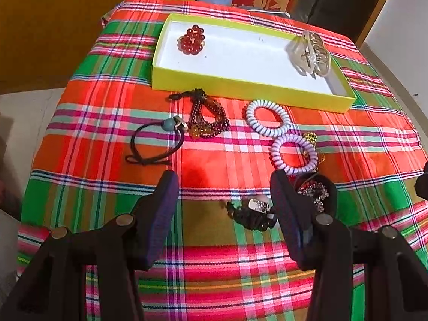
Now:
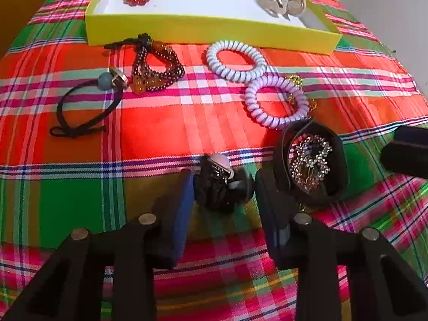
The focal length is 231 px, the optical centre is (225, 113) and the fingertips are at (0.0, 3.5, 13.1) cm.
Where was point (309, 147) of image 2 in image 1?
[312, 191]
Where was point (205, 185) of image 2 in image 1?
[246, 214]
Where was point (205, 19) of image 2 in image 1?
[247, 83]
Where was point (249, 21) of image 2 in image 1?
[281, 87]
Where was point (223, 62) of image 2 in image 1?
[258, 119]
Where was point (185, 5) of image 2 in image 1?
[230, 59]
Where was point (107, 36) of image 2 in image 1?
[169, 85]
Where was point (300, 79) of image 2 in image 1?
[315, 137]
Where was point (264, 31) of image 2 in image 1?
[292, 95]
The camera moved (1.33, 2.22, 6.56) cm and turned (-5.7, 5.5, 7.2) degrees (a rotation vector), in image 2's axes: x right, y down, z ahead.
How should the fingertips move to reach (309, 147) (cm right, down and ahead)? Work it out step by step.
Same point in image 1: (312, 191)
Lens distortion: too large to triangulate
Estimated depth: about 15.9 cm
Right of the camera: about 6.1 cm
Down from the camera: about 2.5 cm
From the fingertips = (right, down, depth) - fingertips = (6.1, 2.5, 15.9) - (0.0, 3.5, 13.1) = (6.1, -1.0, 2.8) cm
Would the fingertips close on that exact spot? no
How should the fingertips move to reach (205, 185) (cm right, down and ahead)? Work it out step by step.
Same point in image 1: (246, 214)
Lens distortion: too large to triangulate
Estimated depth: about 11.9 cm
Right of the camera: about -1.1 cm
Down from the camera: about 3.9 cm
From the fingertips = (right, down, depth) - fingertips = (-1.1, 3.9, 11.9) - (0.0, 3.5, 13.1) = (-1.1, 0.4, -1.2) cm
Would the fingertips close on that exact spot? yes
